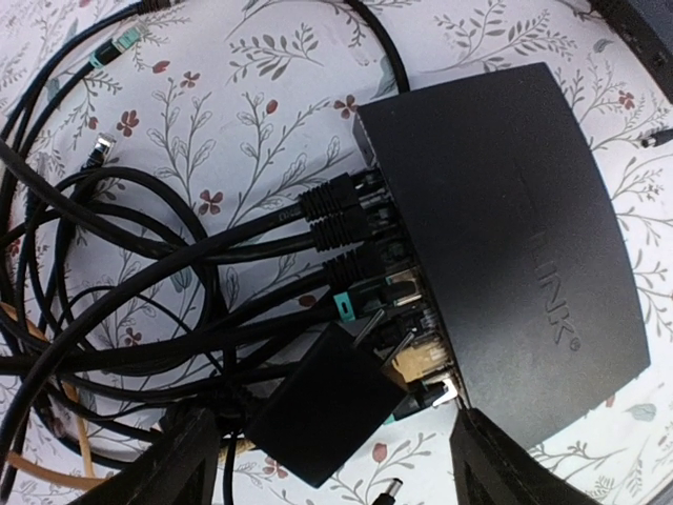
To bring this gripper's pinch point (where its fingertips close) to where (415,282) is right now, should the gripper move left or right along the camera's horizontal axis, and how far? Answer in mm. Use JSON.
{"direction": "right", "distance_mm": 31}

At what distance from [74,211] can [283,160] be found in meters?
0.10

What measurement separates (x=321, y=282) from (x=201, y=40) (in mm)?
161

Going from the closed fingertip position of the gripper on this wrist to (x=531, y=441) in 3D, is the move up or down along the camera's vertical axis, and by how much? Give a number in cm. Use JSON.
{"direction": "down", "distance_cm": 3.0}

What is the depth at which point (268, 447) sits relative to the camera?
0.11 meters

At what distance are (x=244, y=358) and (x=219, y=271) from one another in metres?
0.04

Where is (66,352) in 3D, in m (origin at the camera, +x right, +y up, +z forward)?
(-0.083, -0.033, 0.087)

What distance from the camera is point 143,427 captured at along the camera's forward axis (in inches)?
6.65

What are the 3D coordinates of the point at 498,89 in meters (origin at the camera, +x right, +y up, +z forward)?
(0.072, 0.068, 0.134)

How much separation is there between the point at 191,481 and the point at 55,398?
16.2cm

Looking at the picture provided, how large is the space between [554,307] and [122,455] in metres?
0.25

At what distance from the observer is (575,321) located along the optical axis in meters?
0.12

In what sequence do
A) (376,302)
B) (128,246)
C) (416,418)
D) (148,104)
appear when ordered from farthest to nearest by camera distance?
1. (148,104)
2. (416,418)
3. (376,302)
4. (128,246)

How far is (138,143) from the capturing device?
17.9cm

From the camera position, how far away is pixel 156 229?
165mm

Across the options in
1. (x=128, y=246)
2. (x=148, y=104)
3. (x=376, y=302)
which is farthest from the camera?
(x=148, y=104)

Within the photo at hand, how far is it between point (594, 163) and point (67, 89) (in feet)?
1.04

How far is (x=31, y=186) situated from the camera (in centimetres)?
9.6

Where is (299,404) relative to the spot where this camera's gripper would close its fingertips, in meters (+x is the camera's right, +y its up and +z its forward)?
(-0.011, 0.002, 0.014)

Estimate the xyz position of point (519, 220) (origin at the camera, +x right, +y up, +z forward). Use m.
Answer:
(0.074, 0.011, 0.129)

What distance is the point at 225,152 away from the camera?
17.3cm

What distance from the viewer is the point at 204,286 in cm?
15.7

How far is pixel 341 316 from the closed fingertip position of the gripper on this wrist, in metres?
0.05

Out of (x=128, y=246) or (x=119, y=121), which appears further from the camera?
(x=119, y=121)

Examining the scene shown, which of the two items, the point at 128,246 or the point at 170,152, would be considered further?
the point at 170,152

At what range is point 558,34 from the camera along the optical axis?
0.526 feet

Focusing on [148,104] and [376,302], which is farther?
[148,104]
